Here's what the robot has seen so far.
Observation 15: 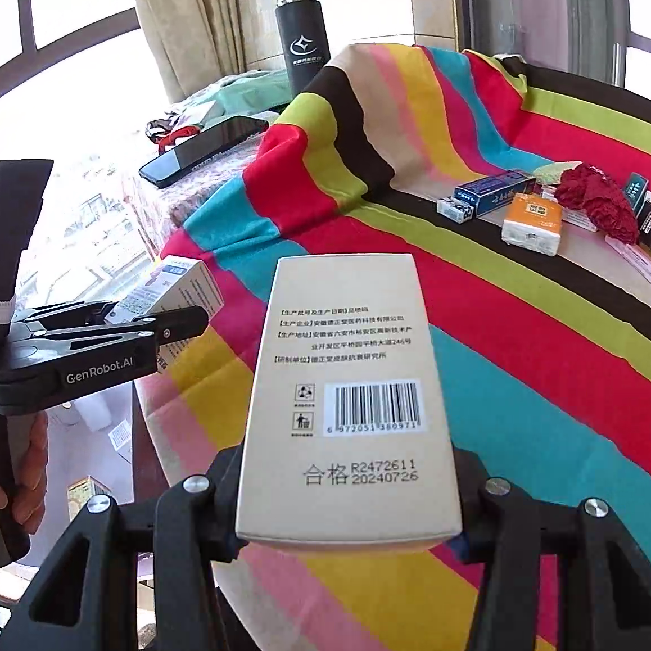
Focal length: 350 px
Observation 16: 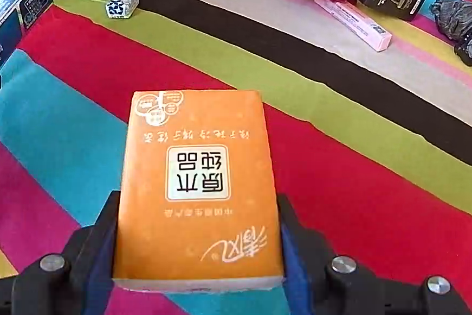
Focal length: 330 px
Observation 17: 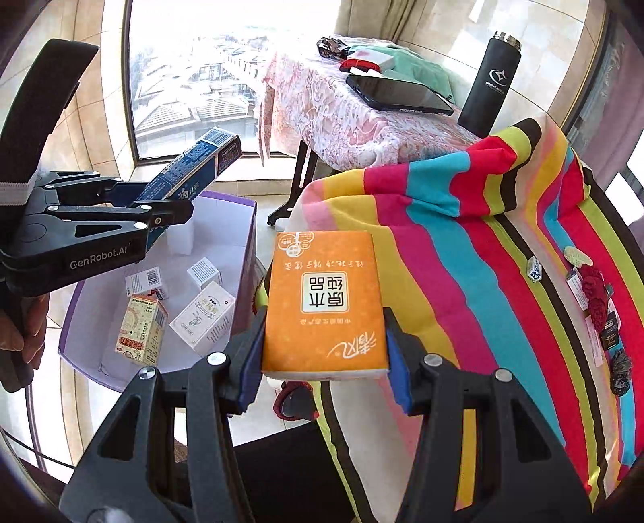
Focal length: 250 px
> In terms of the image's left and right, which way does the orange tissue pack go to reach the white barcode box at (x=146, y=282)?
Left
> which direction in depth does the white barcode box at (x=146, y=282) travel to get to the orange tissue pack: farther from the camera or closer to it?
Closer
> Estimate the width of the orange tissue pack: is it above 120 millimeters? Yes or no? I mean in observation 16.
No
